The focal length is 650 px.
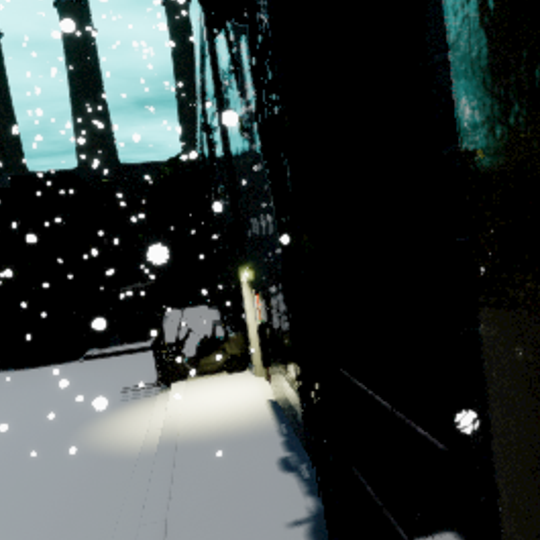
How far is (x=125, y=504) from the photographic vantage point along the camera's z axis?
10004 mm

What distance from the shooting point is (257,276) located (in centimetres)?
1484

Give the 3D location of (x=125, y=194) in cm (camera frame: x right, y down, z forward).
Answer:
(-997, -530, 4998)

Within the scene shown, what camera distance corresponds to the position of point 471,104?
235cm

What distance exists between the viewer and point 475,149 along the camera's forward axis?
7.76 feet

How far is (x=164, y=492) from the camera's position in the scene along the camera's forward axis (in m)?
9.57

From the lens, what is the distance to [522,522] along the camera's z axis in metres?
2.33

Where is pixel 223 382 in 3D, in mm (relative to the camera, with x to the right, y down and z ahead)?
(-1119, 3037, 17717)

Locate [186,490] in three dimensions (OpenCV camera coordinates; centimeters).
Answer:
(-113, 320, 958)

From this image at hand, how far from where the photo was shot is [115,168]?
49.6 metres

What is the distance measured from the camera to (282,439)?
11.4 meters

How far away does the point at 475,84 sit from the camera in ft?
7.55
